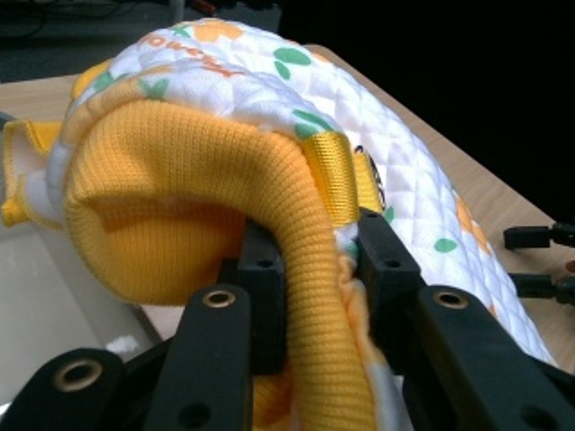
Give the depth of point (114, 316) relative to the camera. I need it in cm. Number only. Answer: 25.1
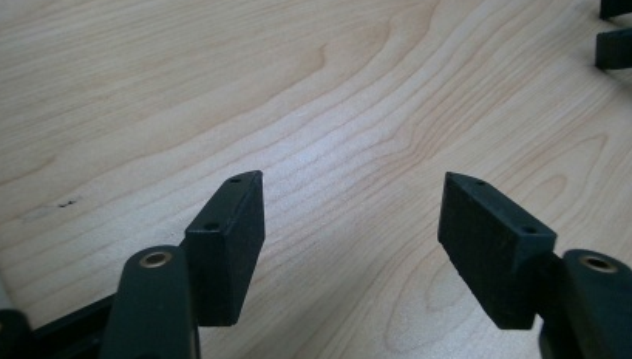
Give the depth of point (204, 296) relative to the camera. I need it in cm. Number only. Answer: 7.3
